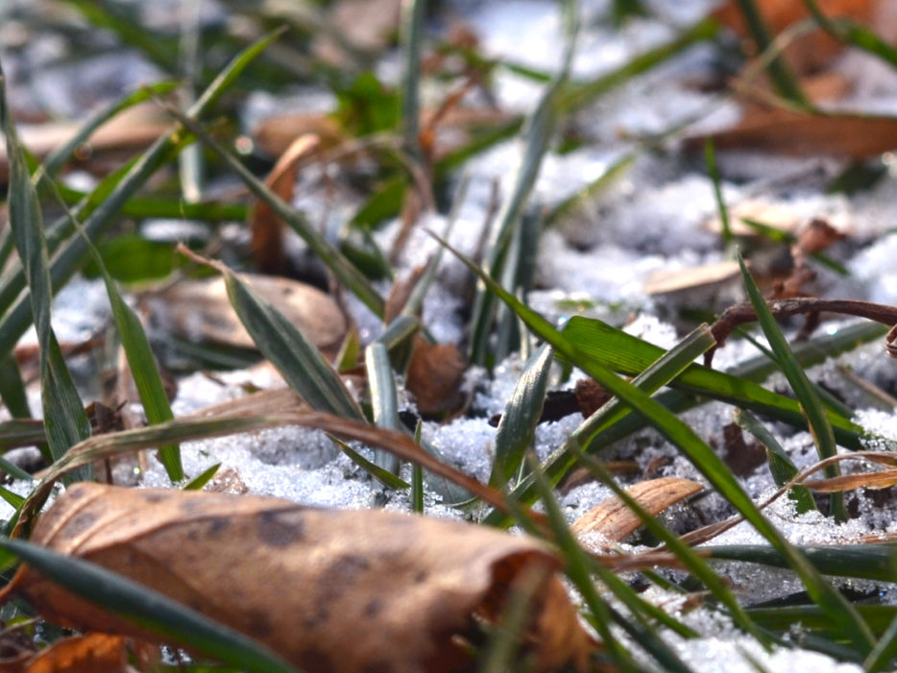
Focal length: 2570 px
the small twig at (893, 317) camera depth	14.4 in
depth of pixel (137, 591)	12.0 in
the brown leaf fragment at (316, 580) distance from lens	11.9 in
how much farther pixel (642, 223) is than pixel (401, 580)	6.0 in
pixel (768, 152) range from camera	18.2 in
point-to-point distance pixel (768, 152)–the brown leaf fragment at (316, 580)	7.8 in
